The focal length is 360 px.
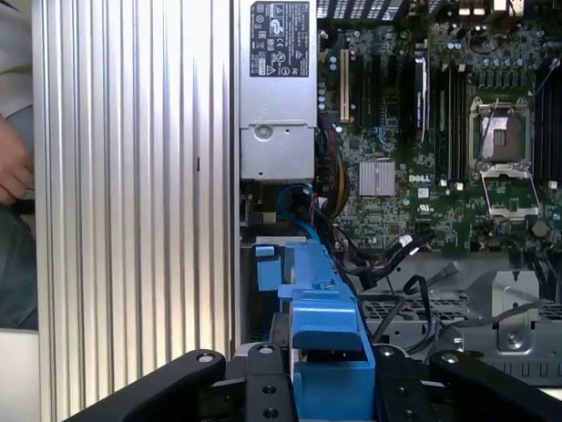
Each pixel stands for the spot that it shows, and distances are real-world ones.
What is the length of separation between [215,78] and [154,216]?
0.200m

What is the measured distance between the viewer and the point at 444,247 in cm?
45.0

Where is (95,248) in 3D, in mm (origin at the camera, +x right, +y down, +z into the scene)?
(-251, 51, 486)

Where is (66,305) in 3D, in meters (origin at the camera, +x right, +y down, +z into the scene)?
(-0.293, 0.130, 0.490)

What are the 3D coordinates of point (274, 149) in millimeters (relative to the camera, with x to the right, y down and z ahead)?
(-5, -53, 307)

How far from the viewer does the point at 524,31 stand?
0.438 m

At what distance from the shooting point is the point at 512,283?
367 mm

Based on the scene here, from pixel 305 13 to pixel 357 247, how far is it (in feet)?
0.879

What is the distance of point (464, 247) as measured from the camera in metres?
0.449

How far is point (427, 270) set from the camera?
46.1 centimetres

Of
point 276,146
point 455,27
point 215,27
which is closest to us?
point 276,146

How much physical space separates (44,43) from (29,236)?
1.412 feet

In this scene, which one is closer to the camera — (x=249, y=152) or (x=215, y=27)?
(x=249, y=152)

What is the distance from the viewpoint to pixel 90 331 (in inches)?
19.20

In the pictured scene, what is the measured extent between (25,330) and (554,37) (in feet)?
2.897

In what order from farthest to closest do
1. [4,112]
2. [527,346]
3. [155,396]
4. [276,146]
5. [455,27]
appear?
[4,112]
[455,27]
[527,346]
[276,146]
[155,396]

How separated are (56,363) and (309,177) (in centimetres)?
44.9

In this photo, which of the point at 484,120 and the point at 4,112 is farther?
the point at 4,112

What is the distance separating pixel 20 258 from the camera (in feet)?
2.431

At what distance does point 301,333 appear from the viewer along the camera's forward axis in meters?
0.105

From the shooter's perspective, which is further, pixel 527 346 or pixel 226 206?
pixel 226 206

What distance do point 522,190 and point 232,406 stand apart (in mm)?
473

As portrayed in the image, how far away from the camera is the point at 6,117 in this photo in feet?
1.889
